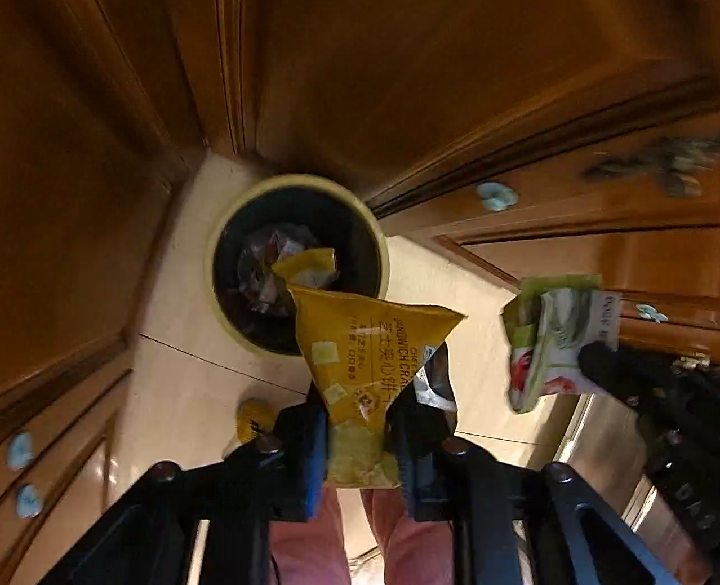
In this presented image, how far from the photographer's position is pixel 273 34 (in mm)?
196

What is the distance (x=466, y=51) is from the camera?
0.508 feet

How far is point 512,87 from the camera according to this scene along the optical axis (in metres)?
0.166

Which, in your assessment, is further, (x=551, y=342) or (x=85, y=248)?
(x=85, y=248)

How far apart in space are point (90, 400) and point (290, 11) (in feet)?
1.548

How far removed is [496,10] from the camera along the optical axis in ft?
0.380

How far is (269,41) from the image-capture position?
8.08 inches

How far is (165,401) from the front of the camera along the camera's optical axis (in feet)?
1.948

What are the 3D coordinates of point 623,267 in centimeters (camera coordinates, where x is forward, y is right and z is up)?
(34.1, 32.9, 3.1)

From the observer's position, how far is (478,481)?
2.47 inches

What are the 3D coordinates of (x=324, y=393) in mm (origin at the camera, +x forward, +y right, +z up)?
(97, -10, -29)

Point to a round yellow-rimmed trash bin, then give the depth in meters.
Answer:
[385, 254], 0.468 meters

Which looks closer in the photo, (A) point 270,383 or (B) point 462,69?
(B) point 462,69

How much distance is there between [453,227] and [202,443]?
2.077 ft

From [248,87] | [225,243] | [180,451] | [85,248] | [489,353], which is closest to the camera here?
[85,248]

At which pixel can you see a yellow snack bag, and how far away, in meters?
(368,350), 0.102 meters

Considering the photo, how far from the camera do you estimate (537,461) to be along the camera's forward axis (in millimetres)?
927

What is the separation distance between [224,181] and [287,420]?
0.606 metres

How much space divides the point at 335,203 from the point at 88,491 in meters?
0.593
